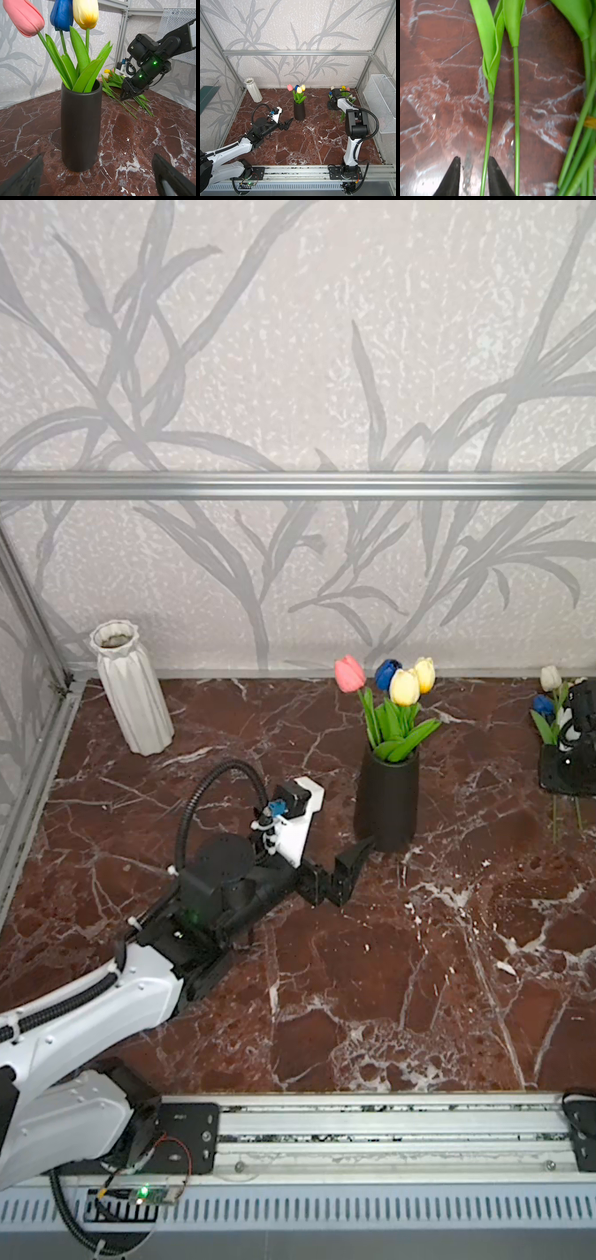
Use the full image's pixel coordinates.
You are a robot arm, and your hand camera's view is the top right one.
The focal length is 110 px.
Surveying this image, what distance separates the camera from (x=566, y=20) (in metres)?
0.148

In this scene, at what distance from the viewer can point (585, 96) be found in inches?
5.98

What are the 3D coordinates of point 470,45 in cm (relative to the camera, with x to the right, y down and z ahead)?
(-3.4, -6.1, 13.3)

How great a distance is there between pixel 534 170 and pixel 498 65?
12.5 cm

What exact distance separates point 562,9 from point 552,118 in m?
0.111

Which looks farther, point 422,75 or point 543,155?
point 543,155

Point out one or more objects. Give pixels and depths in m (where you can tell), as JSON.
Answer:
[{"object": "yellow band", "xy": [592, 122]}, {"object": "green stem", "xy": [488, 136], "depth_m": 0.132}, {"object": "glossy table", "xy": [428, 183], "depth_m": 0.126}]

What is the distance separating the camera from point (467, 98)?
133mm

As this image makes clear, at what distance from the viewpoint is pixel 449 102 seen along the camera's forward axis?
13.0 cm

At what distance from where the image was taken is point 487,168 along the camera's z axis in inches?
5.33

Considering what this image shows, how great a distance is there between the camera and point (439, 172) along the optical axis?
5.04 inches

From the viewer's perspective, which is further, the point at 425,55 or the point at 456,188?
the point at 425,55

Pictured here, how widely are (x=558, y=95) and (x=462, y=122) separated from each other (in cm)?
11.8

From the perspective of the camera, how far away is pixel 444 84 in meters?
0.129

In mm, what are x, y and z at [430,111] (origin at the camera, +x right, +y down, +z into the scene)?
(-87, 16, 126)

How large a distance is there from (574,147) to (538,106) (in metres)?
0.054

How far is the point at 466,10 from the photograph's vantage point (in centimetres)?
13.2
